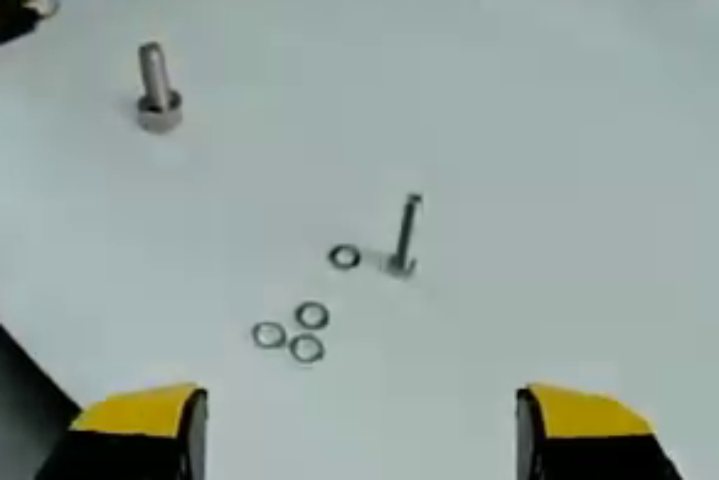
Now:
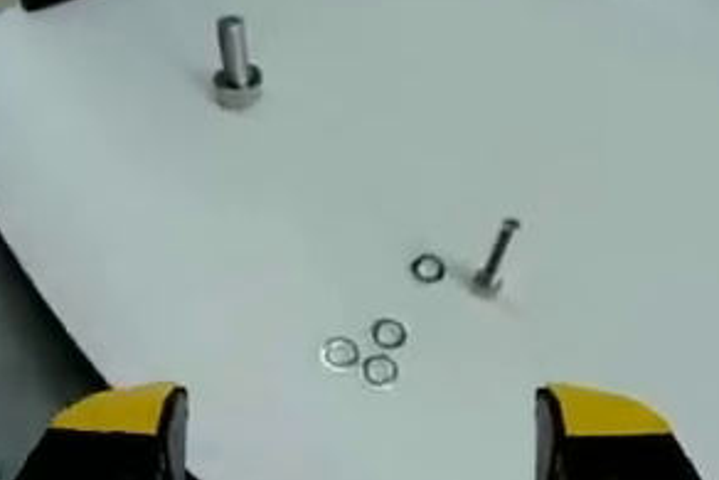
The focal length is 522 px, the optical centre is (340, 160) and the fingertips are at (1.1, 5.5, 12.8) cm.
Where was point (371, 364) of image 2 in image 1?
[298, 344]
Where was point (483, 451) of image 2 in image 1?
[416, 417]
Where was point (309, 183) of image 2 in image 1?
[229, 189]
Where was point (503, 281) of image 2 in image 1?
[416, 261]
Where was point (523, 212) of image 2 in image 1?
[426, 189]
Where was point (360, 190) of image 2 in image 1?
[278, 192]
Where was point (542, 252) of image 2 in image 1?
[454, 234]
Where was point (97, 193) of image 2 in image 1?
[33, 212]
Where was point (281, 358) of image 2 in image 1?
[214, 344]
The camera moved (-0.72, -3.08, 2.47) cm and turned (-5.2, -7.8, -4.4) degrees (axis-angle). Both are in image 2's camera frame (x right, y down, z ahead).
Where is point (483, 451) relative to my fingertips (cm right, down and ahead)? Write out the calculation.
In image 1: (416, 417)
Lens distortion: too large to triangulate
Estimated depth ≈ 21.7 cm
Right of the camera ≈ 6.9 cm
Down from the camera ≈ 14.1 cm
From the fingertips = (right, down, depth) - fingertips = (6.9, 14.1, 21.7) - (1.1, 5.5, 12.8) = (5.8, 8.6, 8.9) cm
Would closing now pinch that exact spot? no
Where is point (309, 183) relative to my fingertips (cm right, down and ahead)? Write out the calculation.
In image 1: (229, 189)
Lens distortion: small
Without the rotation = (229, 189) rotated by (5.2, 7.8, 4.4) degrees = (302, 136)
Parallax in y = 136 - 183 = -47 px
Pixels from centre = 136 - 160 = -24 px
Depth = (focal length × move down - pixels from centre × move ahead) / parallax = (522 × (-3.08) - (-24) × 2.47) / (-47) = (-1607.76 - (-59.28)) / (-47) = -1548.48 / (-47) = 32.9 cm
Right of the camera = (x - centre x) × depth / focal length = (309 - 340) × 32.9 / 522 = -2.0 cm
Down from the camera = (y - centre y) × depth / focal length = (183 - 160) × 32.9 / 522 = 1.4 cm
From the fingertips = (right, down, depth) - fingertips = (-2.0, 1.4, 32.9) - (1.1, 5.5, 12.8) = (-3.1, -4.1, 20.1) cm
Would closing now pinch that exact spot? no
